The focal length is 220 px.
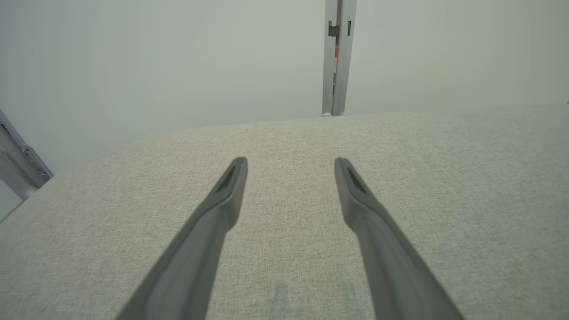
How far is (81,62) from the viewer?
562 mm

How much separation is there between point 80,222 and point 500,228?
0.414 meters

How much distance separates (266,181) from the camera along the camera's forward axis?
0.251 m

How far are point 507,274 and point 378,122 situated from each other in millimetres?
260

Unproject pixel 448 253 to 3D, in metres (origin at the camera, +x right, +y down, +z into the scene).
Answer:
(0.132, 0.083, 0.170)

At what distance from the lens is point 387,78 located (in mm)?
658

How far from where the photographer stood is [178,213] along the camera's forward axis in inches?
8.70

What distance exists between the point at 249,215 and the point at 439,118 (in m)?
0.359

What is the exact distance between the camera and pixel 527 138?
29.6 centimetres

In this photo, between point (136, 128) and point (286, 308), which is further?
point (136, 128)

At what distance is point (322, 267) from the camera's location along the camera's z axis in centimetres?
16.9

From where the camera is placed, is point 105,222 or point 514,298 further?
point 105,222

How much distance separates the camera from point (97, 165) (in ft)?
1.037

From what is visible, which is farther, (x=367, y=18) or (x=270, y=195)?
(x=367, y=18)

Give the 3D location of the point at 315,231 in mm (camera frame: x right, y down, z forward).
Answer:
(27, 73, 195)

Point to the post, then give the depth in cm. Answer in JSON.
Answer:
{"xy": [336, 58], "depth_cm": 62.0}

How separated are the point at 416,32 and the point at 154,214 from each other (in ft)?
2.430

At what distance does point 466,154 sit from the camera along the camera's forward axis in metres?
0.269
